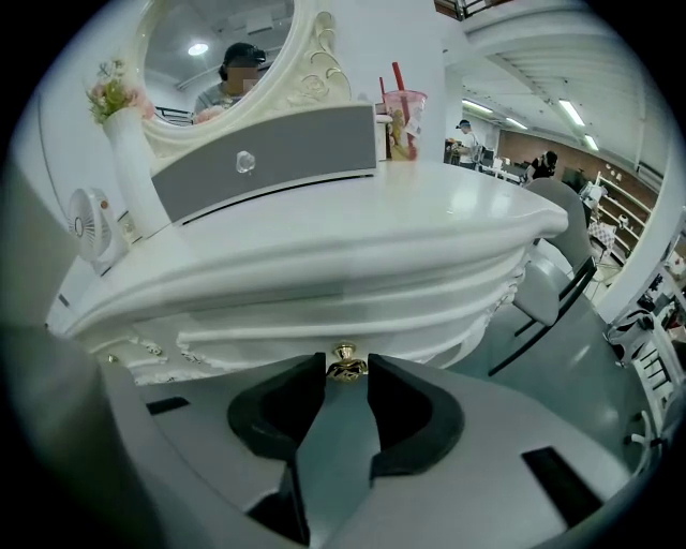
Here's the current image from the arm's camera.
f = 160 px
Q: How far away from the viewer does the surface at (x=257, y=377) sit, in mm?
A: 63 mm.
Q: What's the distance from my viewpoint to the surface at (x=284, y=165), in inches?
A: 5.0 in.
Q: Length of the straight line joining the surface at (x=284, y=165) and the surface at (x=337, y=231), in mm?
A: 101 mm.
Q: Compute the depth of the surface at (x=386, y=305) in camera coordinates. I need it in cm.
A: 9.7 cm.
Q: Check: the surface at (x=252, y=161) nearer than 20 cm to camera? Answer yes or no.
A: Yes.
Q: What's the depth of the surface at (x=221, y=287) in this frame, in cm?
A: 6.8 cm.
